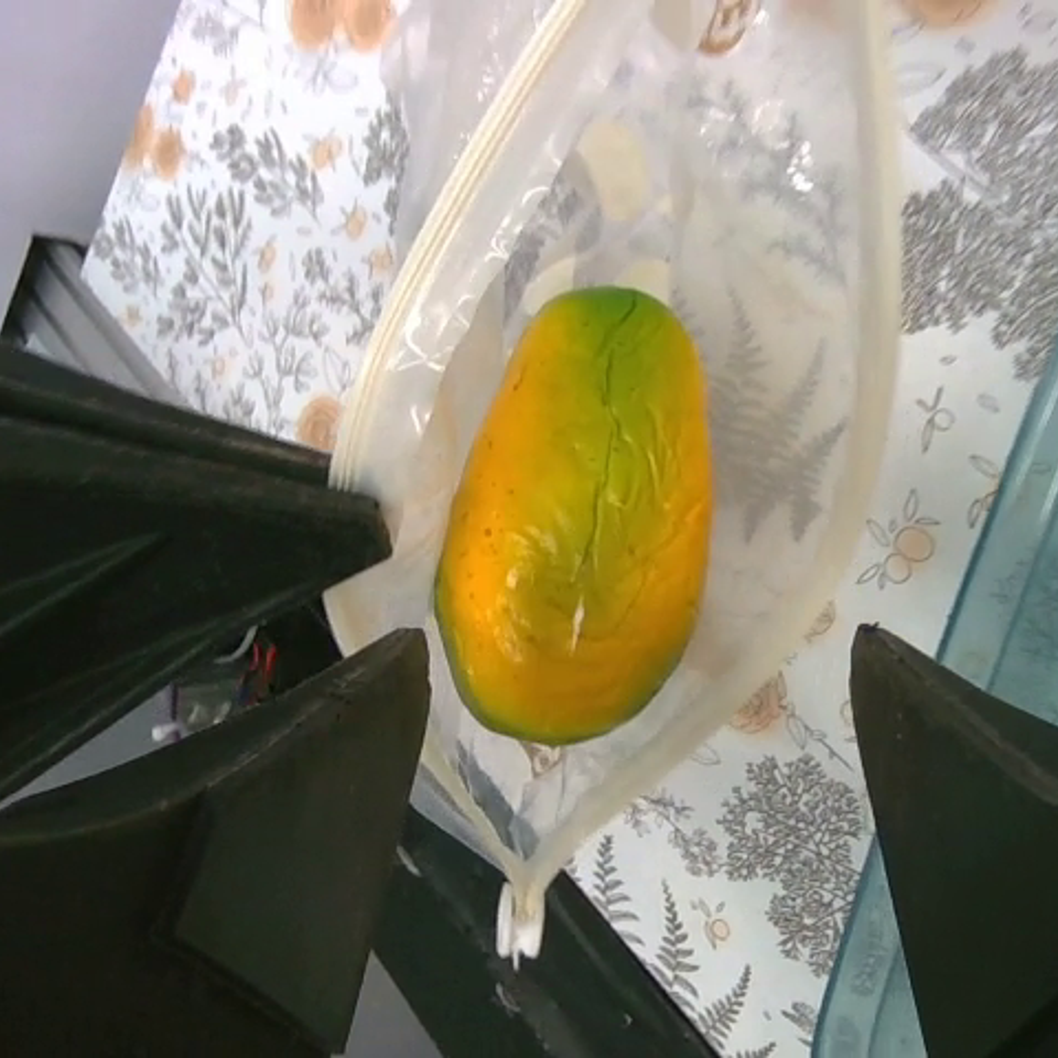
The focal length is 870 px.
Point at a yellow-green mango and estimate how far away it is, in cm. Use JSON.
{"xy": [569, 578], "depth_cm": 17.2}
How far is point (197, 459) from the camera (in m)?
0.130
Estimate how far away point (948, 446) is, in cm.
28.0
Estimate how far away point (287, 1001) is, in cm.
9.2
